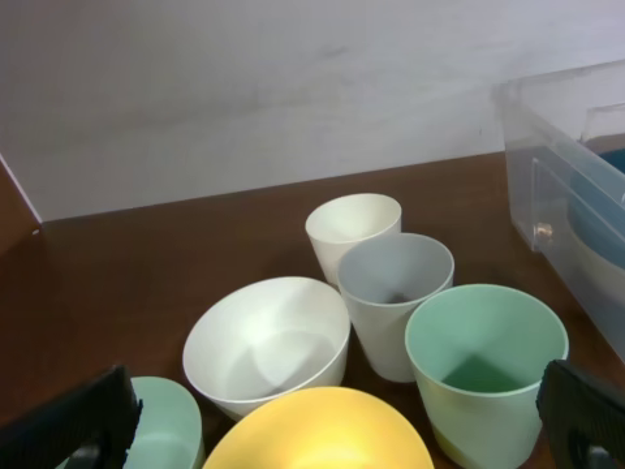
Which of the two, the yellow bowl at (314, 420) or the point at (218, 339), is further from the camera?
=> point at (218, 339)
Estimate, in the real 3D scene, the distance from the point at (302, 274) to the yellow bowl at (314, 420). In centimetres, please. Roughly is fine.
=> 20
How much further away from here is the point at (288, 244) than the point at (264, 356)? In centimetres, please. Roughly is fine.
=> 15
